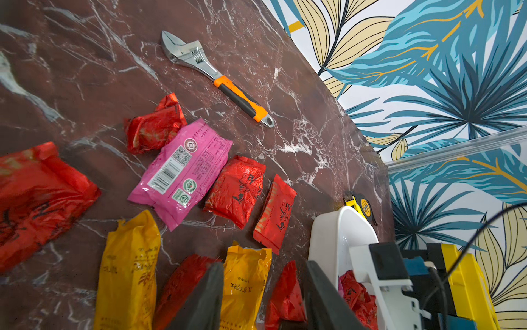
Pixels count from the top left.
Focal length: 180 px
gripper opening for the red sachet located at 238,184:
5.5 cm
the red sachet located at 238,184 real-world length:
8.1 cm
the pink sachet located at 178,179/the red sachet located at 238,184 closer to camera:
the pink sachet
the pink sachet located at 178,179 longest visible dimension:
10.5 cm
